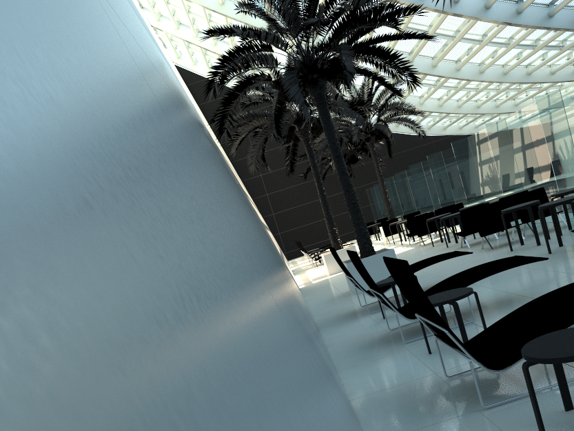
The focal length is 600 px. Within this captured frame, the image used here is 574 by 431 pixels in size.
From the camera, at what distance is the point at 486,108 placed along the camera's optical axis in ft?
101

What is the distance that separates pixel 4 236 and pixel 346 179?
40.0 feet

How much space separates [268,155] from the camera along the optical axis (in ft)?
122

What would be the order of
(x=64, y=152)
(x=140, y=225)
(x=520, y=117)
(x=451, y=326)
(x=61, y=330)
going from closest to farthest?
1. (x=61, y=330)
2. (x=64, y=152)
3. (x=140, y=225)
4. (x=451, y=326)
5. (x=520, y=117)

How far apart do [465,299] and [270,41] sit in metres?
6.35

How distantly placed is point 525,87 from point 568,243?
63.1 feet

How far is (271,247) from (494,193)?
857cm

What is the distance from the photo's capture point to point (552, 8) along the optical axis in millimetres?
18450

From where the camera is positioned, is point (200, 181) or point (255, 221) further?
point (255, 221)

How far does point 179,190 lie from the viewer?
5.75 ft

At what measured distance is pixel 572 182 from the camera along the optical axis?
12028 mm

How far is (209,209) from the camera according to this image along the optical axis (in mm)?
2376

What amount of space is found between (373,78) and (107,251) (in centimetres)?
1349

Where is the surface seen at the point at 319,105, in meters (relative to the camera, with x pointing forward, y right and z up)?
(12.61, 0.66, 2.19)

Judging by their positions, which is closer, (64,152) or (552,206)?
(64,152)

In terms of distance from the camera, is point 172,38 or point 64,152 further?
point 172,38

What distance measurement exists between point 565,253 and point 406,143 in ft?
94.7

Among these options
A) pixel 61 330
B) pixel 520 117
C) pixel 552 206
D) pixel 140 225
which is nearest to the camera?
pixel 61 330

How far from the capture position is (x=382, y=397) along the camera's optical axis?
4914 mm

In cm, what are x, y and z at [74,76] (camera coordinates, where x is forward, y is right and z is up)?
(117, -39, 25)

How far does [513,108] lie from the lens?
30947mm

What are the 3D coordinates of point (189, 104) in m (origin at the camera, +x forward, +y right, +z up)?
(11.08, -1.72, 1.92)

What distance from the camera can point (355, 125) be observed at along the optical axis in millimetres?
26678
